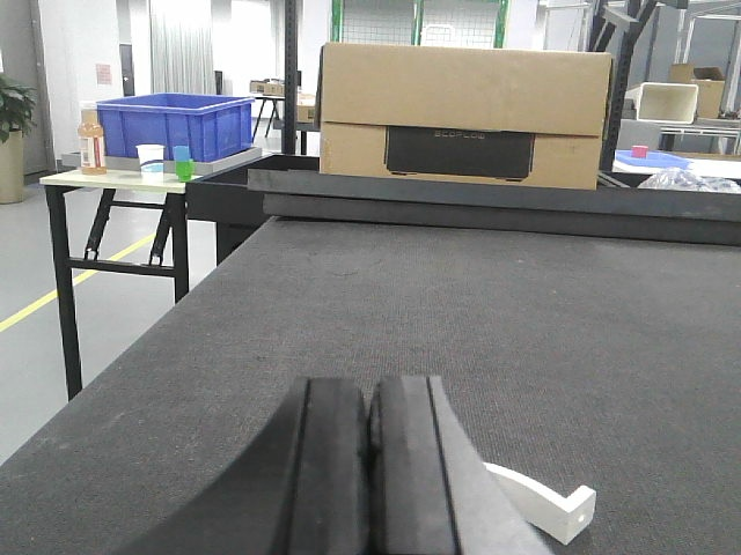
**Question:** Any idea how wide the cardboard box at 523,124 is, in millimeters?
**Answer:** 210 millimeters.

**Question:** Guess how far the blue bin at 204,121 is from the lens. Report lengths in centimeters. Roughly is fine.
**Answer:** 152 centimeters.

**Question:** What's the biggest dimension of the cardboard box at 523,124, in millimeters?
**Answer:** 457 millimeters.

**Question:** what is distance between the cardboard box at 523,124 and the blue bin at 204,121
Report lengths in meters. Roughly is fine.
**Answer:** 0.91 meters.

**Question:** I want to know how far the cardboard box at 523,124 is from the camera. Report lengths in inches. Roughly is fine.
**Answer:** 36 inches.

